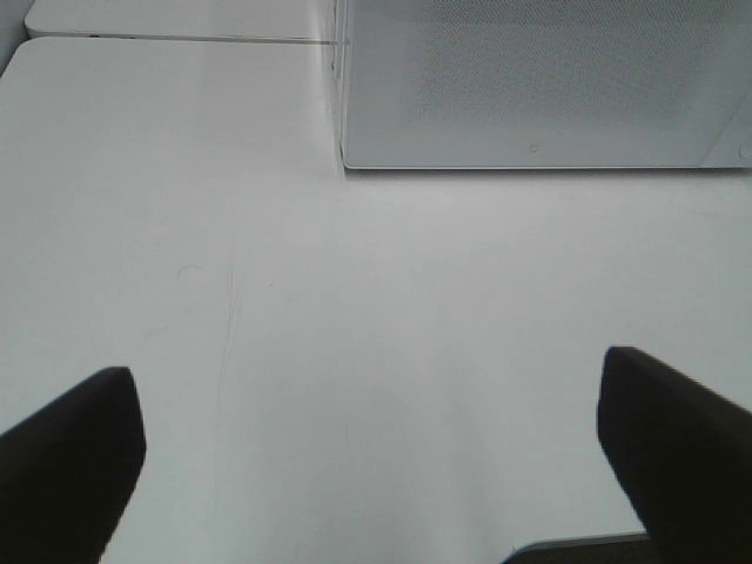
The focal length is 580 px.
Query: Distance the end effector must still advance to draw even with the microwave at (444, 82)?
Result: about 403 millimetres
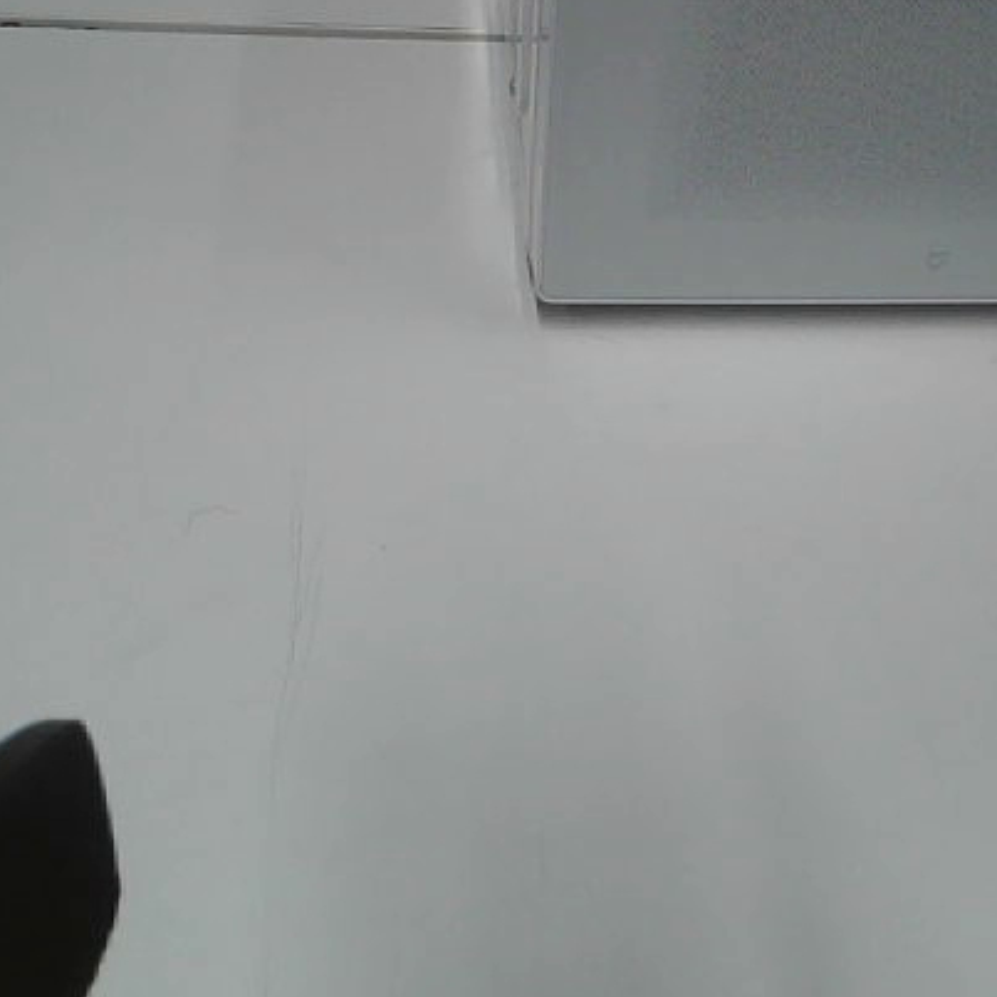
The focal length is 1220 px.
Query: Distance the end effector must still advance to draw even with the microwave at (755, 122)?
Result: about 403 millimetres
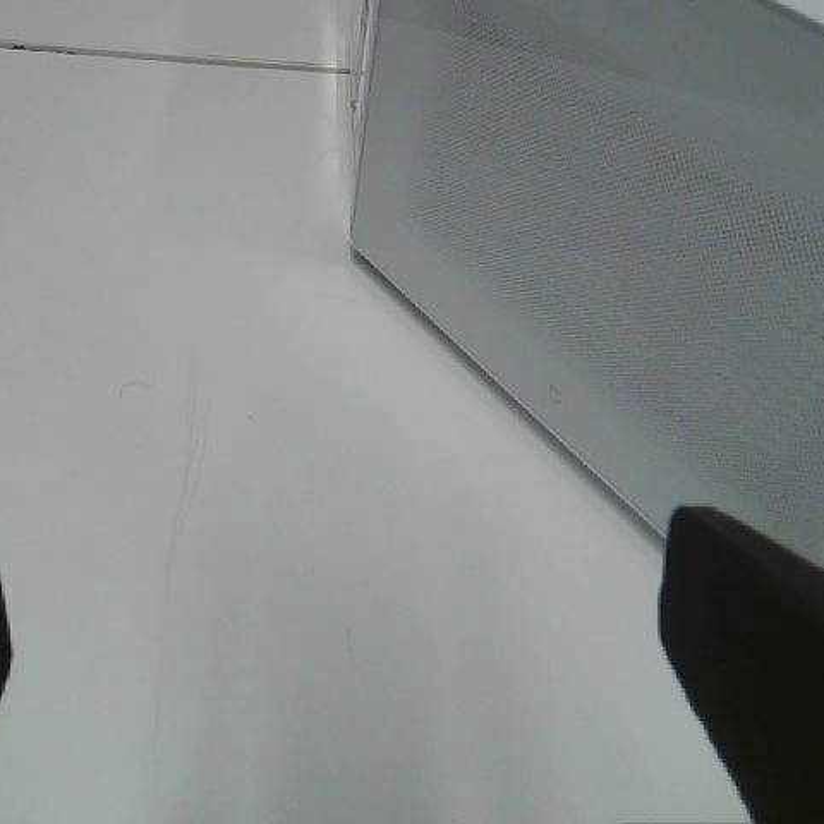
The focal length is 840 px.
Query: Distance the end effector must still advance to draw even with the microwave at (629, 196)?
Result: about 249 millimetres
